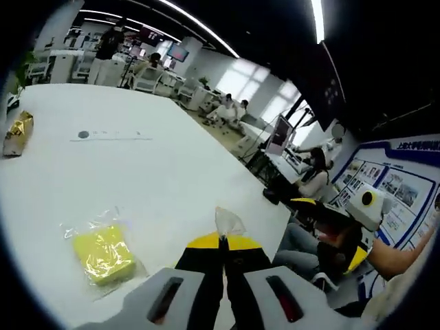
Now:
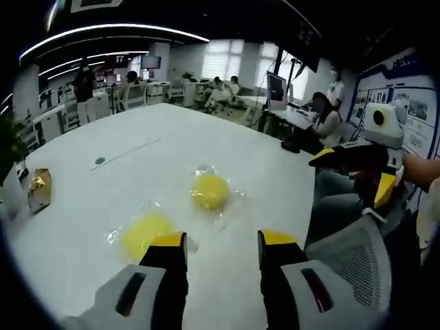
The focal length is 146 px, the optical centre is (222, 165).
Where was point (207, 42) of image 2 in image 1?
[236, 58]
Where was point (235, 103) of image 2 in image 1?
[235, 125]
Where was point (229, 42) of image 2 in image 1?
[255, 67]
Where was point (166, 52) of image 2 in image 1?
[196, 50]
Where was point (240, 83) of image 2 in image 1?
[247, 109]
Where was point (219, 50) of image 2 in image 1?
[243, 70]
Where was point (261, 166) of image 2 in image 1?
[236, 209]
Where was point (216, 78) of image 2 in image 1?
[229, 95]
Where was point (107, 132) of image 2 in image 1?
[104, 105]
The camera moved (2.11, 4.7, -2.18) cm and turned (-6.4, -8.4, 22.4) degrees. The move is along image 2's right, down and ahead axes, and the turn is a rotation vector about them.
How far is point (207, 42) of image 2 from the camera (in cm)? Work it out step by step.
In image 1: (236, 58)
Lens distortion: too large to triangulate
Depth by eye ≈ 412.7 cm
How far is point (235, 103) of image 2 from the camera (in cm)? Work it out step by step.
In image 1: (235, 125)
Lens distortion: small
Corrected for the turn = (235, 125) rotated by (6.4, 8.4, -22.4) degrees = (237, 100)
Parallax in y = 100 - 103 = -3 px, too small to triangulate
Depth by eye ≈ 395.5 cm
